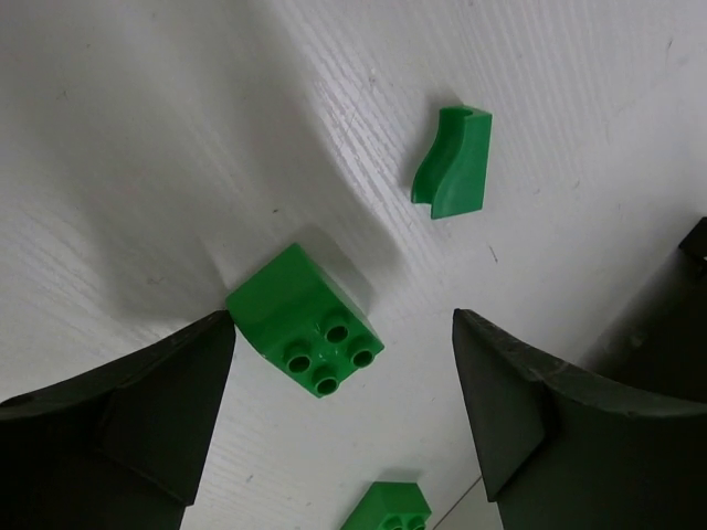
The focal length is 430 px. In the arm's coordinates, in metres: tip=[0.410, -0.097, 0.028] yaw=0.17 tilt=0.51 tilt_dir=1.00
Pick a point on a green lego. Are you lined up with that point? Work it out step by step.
Green lego: at (291, 311)
Spot straight below the gripper: (339, 318)
Gap right in the image: about -0.018 m
Gap up in the image: about 0.010 m
Image right, in the arm's axes = (cos(yaw), sin(yaw)) = (cos(0.17), sin(0.17)) = (0.986, 0.169)
Image up, in the arm's axes = (-sin(yaw), cos(yaw)) = (-0.169, 0.986)
Move = gap right * image right + gap up * image up = -0.018 * (0.986, 0.169) + 0.010 * (-0.169, 0.986) = (-0.019, 0.007) m
New position = tip + move = (0.410, -0.097) + (-0.019, 0.007) = (0.391, -0.090) m
Length of the move = sqrt((-0.019)^2 + 0.007^2) = 0.02025 m
Lined up (within 0.02 m)? 0.02025 >= 0.02, so no
